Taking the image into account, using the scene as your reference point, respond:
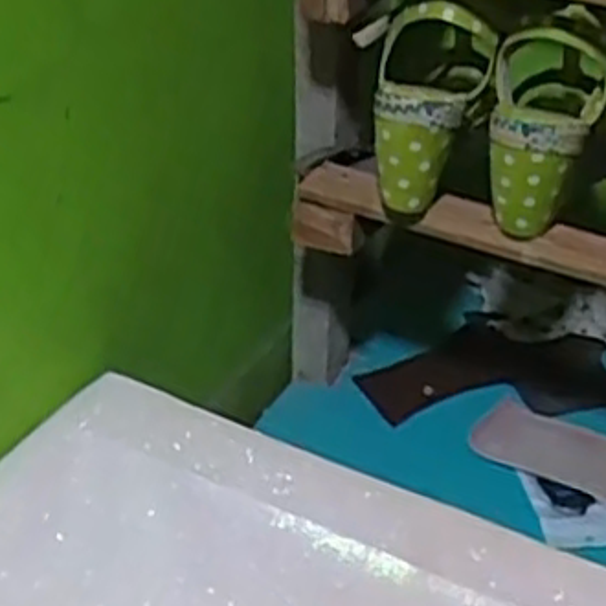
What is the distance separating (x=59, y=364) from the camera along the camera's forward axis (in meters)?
0.738

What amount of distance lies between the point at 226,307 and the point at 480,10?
36.2cm

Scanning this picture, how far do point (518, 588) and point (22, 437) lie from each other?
1.039ft

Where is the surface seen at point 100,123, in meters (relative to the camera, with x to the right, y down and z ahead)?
(-0.126, -0.111, 0.697)

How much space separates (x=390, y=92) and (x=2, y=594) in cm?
37.6

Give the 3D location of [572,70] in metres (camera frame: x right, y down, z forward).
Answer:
(0.195, -0.169, 0.800)

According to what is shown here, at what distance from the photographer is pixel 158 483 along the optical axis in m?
0.694

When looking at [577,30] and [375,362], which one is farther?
[375,362]

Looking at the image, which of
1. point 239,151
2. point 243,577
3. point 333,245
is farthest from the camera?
point 239,151

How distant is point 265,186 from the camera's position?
0.953 metres

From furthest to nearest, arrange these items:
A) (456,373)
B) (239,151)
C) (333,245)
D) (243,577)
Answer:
(456,373) → (239,151) → (333,245) → (243,577)

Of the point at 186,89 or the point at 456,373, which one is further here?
the point at 456,373

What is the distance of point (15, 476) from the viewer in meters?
0.693

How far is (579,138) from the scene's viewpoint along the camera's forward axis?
2.256 feet

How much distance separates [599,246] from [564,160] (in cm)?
7.3

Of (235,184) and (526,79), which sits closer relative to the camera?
(526,79)

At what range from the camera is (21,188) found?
25.31 inches

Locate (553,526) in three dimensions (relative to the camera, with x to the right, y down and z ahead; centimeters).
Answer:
(19.3, 17.1, 86.1)

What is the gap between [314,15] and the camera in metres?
0.737

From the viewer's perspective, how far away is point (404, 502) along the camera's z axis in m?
0.687

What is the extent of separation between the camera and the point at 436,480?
36.39 inches

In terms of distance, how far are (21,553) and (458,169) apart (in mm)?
404

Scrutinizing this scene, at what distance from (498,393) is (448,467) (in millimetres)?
91
